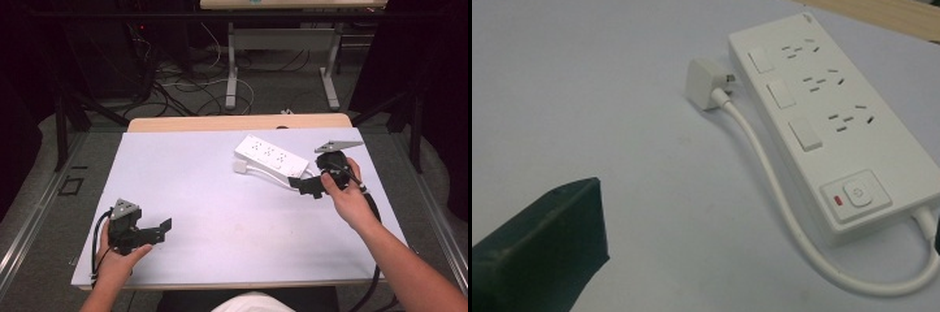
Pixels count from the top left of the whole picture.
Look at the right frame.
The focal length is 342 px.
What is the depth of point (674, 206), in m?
0.255
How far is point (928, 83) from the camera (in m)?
0.298
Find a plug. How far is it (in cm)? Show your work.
Location: (706, 80)
Edge pixels: (693, 103), (717, 64)
Apparent span = sqrt((717 - 693)^2 + (103 - 64)^2) = 46 px
Actual span ≈ 4.0 cm
Distance = focal length * actual span / apparent span = 342 * 4.0 / 46 = 29.7 cm
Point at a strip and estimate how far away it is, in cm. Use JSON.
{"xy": [832, 127], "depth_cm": 25.0}
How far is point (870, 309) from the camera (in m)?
0.205
